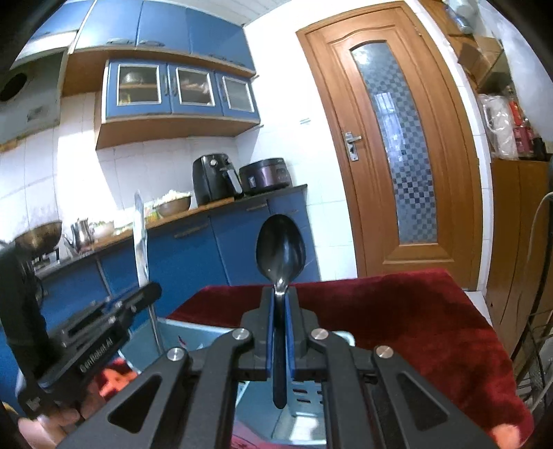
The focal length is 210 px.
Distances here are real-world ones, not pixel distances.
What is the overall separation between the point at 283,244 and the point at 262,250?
13 millimetres

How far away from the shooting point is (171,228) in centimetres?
67.8

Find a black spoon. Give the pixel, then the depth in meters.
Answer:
(281, 246), 0.123 meters

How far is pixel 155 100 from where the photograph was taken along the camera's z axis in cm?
75.5

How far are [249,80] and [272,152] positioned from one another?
647 mm

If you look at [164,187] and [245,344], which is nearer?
[245,344]

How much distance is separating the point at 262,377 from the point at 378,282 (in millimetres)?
342

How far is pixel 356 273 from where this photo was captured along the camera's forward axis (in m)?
1.391

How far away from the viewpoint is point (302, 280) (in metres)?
1.353

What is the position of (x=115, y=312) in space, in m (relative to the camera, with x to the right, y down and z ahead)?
(-0.121, 0.054, 0.118)

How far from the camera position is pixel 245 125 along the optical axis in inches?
52.96

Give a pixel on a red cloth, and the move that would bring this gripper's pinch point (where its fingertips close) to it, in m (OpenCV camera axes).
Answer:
[397, 311], offset (0.172, 0.067, 0.129)

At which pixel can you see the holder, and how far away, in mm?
(304, 394), 145 mm

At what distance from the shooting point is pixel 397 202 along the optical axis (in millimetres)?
1079

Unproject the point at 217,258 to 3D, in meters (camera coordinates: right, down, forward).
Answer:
(-0.245, 0.077, 0.837)

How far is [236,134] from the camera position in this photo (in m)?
1.527

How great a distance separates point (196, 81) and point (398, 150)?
1252 mm

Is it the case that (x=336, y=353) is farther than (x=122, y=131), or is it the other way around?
(x=122, y=131)

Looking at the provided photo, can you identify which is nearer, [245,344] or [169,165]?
[245,344]

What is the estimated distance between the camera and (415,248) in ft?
3.551

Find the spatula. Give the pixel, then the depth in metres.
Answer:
(141, 235), 0.188 metres
